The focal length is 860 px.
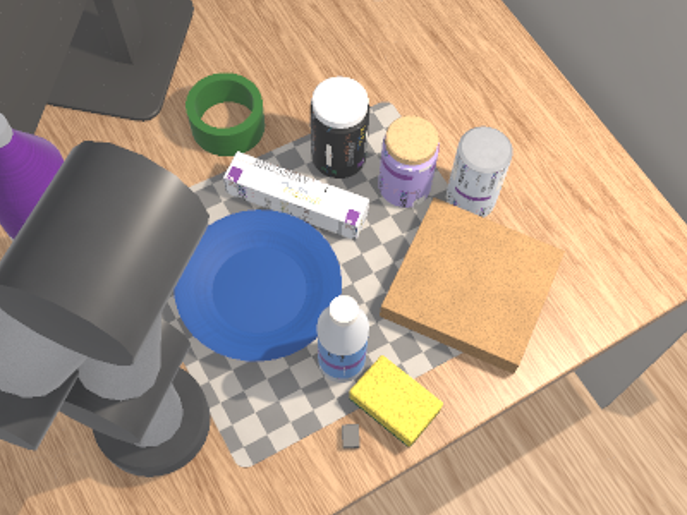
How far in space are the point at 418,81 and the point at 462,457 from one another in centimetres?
75.2

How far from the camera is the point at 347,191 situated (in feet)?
3.587

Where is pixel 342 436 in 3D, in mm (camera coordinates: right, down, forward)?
(-1, 208, 981)

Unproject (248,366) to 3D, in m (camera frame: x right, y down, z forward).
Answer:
(-0.114, 0.131, 1.028)

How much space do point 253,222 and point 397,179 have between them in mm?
190

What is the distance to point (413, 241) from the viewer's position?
107.0 cm

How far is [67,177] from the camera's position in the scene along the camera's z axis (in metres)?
0.531

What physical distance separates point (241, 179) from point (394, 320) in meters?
0.263

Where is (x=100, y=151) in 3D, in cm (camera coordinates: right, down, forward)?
(-14.7, -6.4, 53.3)

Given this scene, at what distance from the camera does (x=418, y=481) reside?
1592mm

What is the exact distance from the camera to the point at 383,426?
39.04 inches

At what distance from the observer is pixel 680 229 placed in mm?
1124

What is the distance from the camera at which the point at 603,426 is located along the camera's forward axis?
164.4 centimetres

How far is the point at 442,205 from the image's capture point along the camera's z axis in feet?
3.587

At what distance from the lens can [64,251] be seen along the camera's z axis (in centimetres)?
50.1

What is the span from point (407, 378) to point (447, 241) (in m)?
0.188

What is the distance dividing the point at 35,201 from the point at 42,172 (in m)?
0.030
